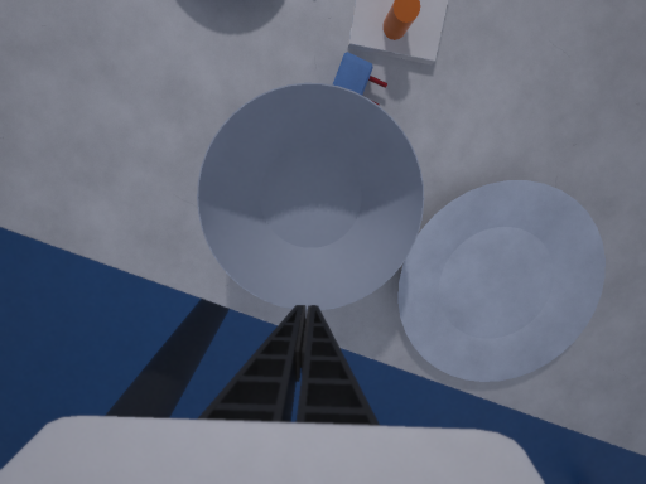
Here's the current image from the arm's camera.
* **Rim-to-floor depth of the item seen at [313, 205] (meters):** 0.071
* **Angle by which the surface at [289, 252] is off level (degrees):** 50
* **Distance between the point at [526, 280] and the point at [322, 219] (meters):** 0.239
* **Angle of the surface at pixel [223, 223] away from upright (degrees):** 23
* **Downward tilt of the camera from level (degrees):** 77
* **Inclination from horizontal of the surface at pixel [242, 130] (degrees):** 69
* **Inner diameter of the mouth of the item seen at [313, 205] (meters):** 0.171
